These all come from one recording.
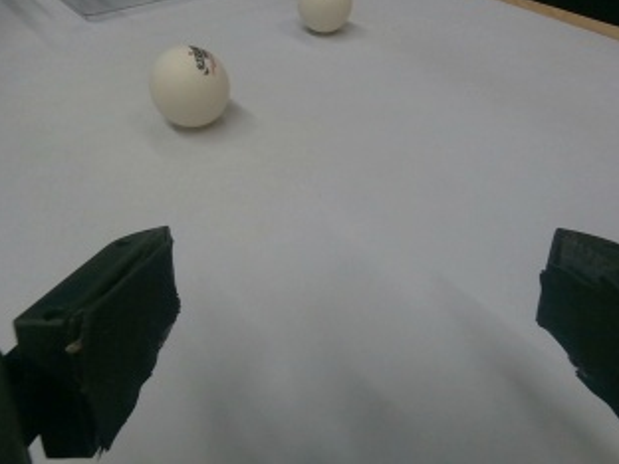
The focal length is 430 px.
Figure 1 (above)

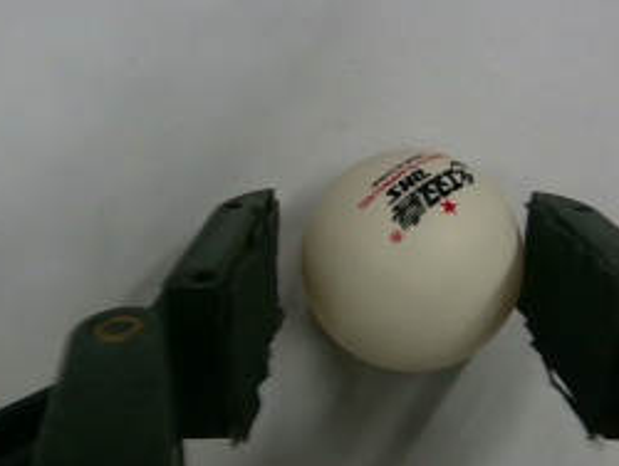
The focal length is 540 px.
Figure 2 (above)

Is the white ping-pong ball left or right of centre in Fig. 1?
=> left
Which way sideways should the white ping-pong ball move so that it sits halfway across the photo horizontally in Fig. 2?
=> left
